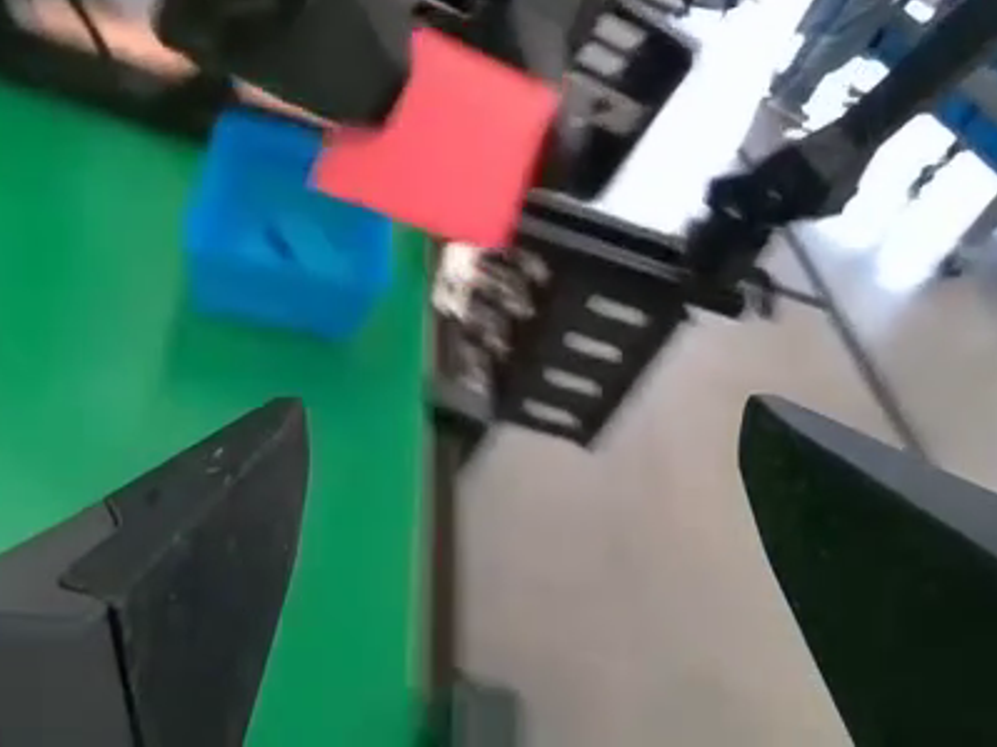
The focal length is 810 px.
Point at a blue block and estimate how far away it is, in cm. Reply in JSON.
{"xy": [251, 243], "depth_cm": 45.3}
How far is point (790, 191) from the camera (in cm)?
61.4
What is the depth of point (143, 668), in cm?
6.3
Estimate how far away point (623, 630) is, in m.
1.42
